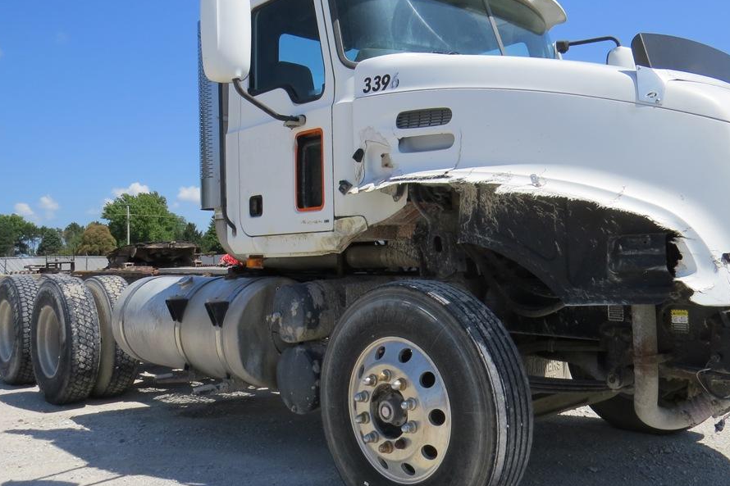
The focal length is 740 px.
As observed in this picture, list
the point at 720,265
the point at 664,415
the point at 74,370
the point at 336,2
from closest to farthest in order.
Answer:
1. the point at 720,265
2. the point at 664,415
3. the point at 336,2
4. the point at 74,370

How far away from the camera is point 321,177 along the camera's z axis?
4496 mm

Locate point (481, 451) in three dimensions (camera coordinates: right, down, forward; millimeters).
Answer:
(495, 886, 3157)

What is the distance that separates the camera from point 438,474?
335cm

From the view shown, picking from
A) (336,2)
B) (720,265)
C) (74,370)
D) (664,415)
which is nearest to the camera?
(720,265)

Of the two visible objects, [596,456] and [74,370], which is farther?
[74,370]

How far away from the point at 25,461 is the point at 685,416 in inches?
162

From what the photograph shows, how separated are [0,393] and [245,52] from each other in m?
5.58

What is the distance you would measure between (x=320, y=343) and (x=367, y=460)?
1211mm

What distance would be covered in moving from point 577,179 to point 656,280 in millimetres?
558

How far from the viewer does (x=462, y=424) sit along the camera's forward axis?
3.24 meters

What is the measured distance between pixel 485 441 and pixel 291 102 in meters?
2.54

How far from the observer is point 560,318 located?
3.91 m

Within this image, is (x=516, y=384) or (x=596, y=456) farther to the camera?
(x=596, y=456)

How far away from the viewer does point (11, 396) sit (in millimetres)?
7679

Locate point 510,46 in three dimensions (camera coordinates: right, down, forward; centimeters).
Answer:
(94, -127, 473)

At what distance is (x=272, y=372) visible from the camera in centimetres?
508

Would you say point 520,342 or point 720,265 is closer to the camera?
point 720,265

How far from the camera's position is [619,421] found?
17.8ft

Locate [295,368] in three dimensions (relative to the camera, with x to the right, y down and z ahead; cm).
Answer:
(-41, 75, 450)

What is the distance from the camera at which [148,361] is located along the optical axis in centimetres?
645

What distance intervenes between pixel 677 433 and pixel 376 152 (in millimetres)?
3152

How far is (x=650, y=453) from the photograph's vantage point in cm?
486
